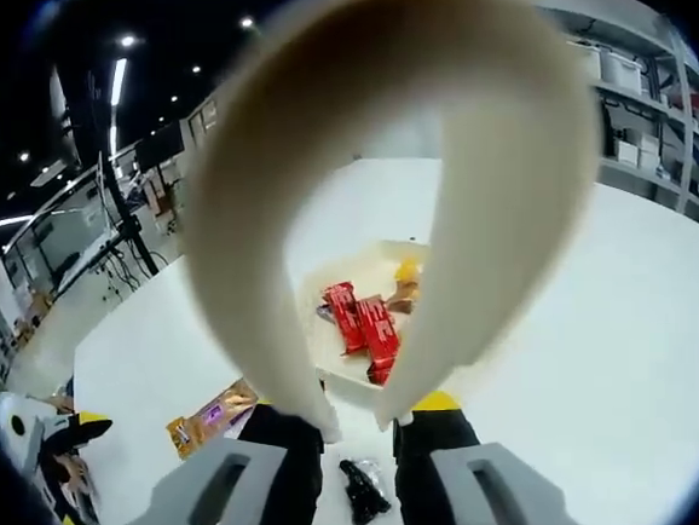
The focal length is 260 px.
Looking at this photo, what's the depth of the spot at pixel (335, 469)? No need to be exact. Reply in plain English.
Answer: Seen from the camera, the spot at pixel (335, 469) lies at a depth of 6 inches.
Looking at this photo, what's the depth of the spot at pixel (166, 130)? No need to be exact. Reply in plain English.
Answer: Seen from the camera, the spot at pixel (166, 130) lies at a depth of 71 inches.
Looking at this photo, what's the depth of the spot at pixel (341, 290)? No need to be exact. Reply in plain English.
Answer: Seen from the camera, the spot at pixel (341, 290) lies at a depth of 11 inches.
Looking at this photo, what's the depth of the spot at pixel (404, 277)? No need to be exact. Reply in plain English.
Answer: Seen from the camera, the spot at pixel (404, 277) lies at a depth of 11 inches.
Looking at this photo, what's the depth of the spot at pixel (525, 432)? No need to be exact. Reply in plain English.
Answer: Seen from the camera, the spot at pixel (525, 432) lies at a depth of 5 inches.
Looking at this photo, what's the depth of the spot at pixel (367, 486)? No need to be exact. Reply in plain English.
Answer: Seen from the camera, the spot at pixel (367, 486) lies at a depth of 5 inches.
